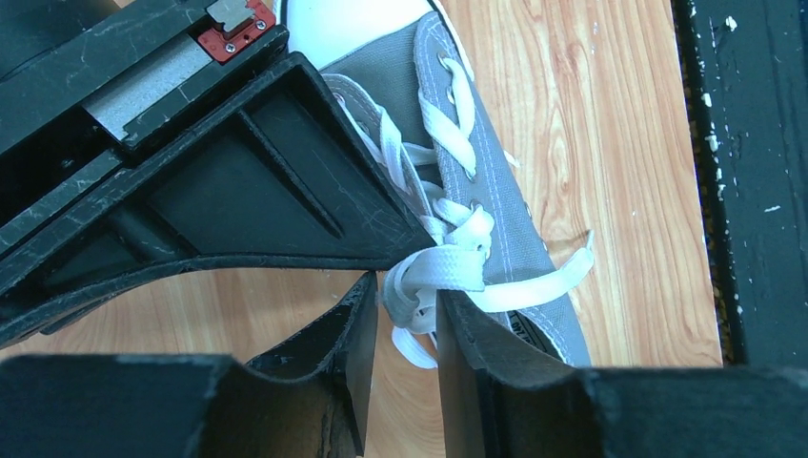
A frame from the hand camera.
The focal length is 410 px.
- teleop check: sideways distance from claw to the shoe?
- Left 11 millimeters
